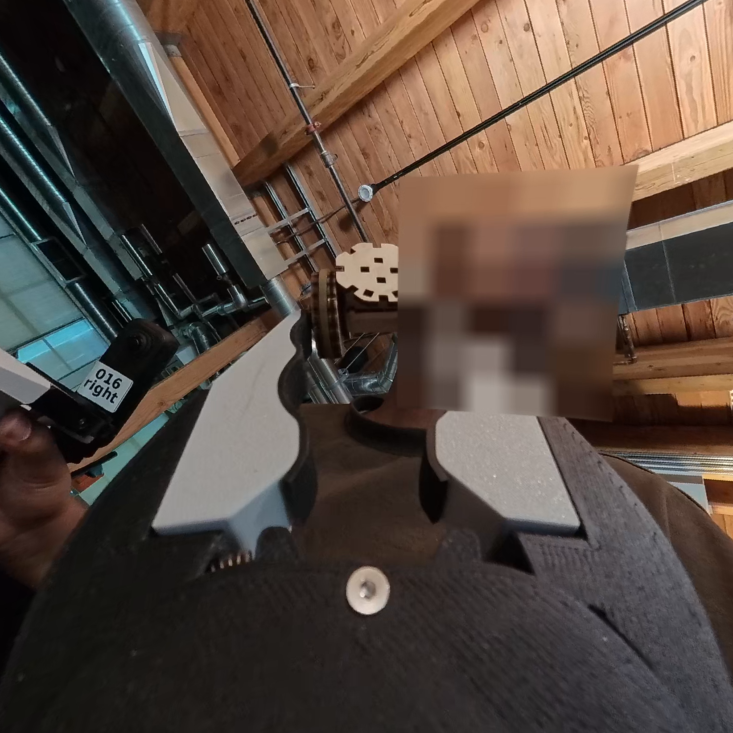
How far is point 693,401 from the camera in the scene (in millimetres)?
2530

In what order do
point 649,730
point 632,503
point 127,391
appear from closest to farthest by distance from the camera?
point 649,730 → point 632,503 → point 127,391

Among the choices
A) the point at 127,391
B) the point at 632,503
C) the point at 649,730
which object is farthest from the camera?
the point at 127,391

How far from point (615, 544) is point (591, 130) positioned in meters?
2.611

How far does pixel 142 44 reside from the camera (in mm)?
2239

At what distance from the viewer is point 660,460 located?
2408 mm

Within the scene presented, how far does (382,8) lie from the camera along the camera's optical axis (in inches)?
81.62

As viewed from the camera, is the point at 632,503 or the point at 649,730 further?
the point at 632,503

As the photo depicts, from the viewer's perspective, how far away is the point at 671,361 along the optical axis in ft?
7.361

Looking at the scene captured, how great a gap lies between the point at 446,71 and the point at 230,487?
2.796 m

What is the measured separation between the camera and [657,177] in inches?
64.58

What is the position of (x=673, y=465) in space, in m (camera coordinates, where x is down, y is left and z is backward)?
(0.646, -2.040, -2.389)

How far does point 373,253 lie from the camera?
0.136 m

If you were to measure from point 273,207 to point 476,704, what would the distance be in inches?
153.46

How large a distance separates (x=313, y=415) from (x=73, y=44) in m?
4.840

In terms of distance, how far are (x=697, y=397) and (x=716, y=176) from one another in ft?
4.855

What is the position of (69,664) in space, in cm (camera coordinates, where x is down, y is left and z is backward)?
(3.8, 3.8, -5.0)

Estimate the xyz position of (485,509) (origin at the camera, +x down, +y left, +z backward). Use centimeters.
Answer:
(2.5, -2.2, -6.6)

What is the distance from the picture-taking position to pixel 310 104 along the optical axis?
2272 millimetres

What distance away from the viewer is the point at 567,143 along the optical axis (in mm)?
2002

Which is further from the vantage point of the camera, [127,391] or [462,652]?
[127,391]

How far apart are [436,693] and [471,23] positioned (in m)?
2.784
